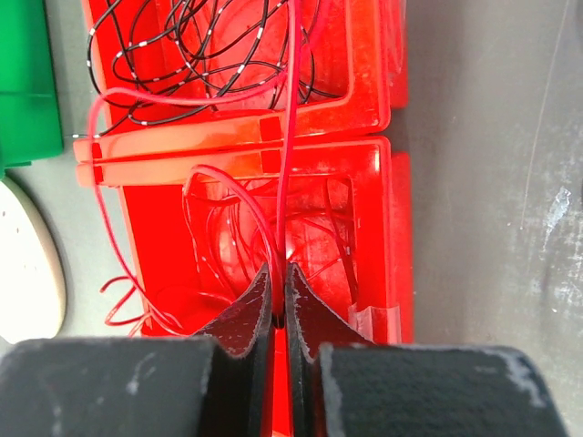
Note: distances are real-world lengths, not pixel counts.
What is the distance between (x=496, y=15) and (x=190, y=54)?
15.1cm

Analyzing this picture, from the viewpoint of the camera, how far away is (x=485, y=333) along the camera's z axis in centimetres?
16.7

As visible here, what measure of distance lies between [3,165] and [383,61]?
0.280 metres

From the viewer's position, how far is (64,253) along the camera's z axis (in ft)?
1.119

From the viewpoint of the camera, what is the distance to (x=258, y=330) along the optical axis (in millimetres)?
80

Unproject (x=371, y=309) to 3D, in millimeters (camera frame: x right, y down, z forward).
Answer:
(23, 26, 104)

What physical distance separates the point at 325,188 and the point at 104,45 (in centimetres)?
13.9

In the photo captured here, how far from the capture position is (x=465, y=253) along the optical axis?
0.535 ft

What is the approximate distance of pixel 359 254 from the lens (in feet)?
0.339

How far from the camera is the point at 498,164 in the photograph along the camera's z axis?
0.486 ft

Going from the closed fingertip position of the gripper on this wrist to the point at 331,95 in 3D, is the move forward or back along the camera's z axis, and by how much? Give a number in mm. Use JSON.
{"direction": "forward", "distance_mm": 21}

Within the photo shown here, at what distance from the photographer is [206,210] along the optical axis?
22.9 cm

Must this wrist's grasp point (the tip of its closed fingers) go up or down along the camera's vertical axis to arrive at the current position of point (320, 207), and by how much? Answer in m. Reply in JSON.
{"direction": "up", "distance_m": 0.028}

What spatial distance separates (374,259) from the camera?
0.332 feet

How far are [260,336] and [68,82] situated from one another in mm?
291

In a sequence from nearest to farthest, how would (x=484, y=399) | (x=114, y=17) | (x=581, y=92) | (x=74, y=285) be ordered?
1. (x=484, y=399)
2. (x=581, y=92)
3. (x=114, y=17)
4. (x=74, y=285)

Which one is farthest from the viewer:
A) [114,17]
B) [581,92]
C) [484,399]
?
[114,17]

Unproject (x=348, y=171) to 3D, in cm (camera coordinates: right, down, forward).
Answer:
(1.6, -1.4, 9.8)

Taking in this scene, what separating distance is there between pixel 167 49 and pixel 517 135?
0.191 metres

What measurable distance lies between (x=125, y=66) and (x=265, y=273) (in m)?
0.149

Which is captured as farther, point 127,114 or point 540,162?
point 127,114

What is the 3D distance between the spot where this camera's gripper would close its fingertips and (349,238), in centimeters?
5.1

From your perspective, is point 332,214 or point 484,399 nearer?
point 484,399

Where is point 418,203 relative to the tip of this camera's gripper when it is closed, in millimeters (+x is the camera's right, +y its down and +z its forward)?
(64, -29, 19)

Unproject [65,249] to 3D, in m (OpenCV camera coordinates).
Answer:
(-0.217, 0.027, 0.339)

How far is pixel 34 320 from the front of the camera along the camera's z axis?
0.386 meters

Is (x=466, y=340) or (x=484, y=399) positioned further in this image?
(x=466, y=340)
